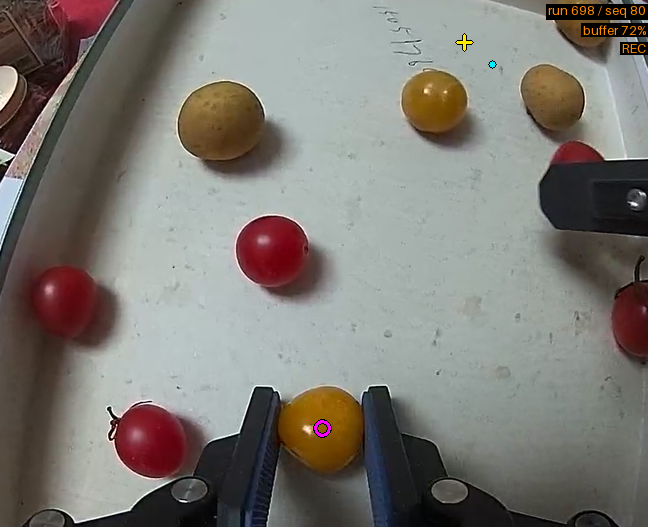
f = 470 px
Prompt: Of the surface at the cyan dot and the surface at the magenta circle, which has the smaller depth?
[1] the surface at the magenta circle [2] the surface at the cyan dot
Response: [1] the surface at the magenta circle

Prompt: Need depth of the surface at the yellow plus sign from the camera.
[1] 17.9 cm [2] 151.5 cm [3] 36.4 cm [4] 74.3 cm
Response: [1] 17.9 cm

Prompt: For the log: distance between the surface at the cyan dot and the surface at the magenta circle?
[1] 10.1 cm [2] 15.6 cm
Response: [2] 15.6 cm

